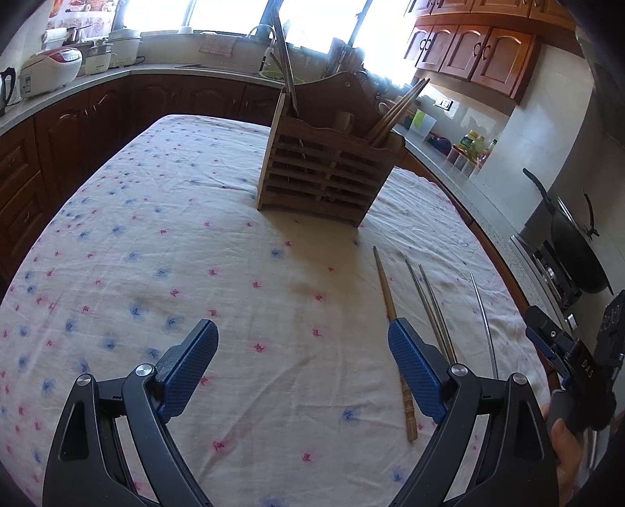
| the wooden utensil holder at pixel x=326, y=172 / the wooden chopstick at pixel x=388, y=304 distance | 15.9 centimeters |
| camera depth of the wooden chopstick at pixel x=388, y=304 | 23.6 centimeters |
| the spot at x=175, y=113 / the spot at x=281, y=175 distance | 124.1 centimeters |
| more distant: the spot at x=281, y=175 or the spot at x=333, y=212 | The spot at x=333, y=212 |
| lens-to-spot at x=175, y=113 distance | 103.2 centimeters |
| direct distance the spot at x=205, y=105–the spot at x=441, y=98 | 159.4 centimeters |
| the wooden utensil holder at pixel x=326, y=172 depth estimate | 25.7 centimeters |
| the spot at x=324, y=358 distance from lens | 17.5 centimeters |
